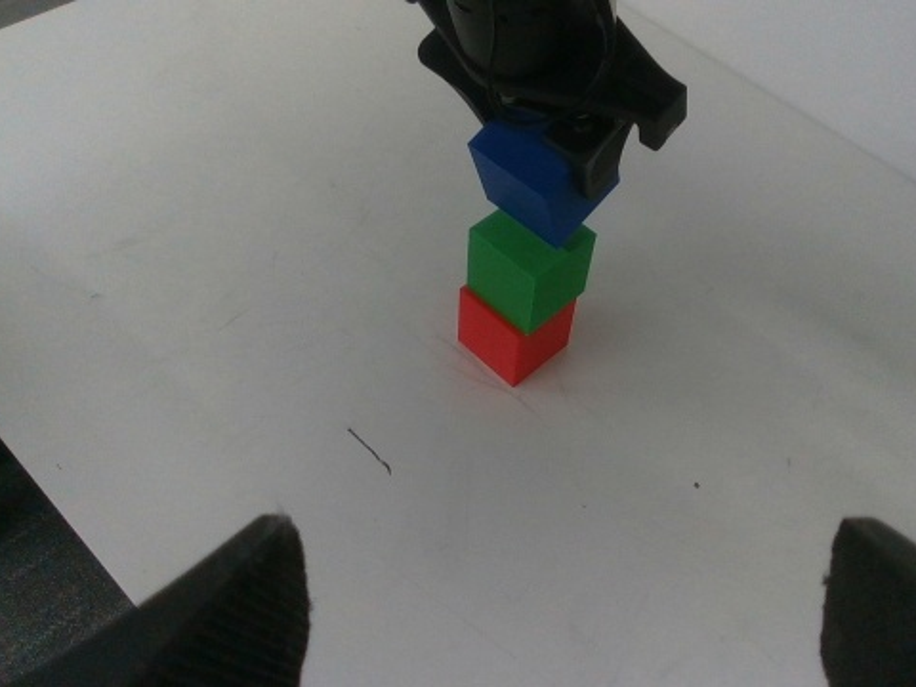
Q: How far in the gripper's pointing direction does the green cube at x=527, y=275 lie beyond the fingertips?
Options: 32.9 cm | 15.3 cm
A: 32.9 cm
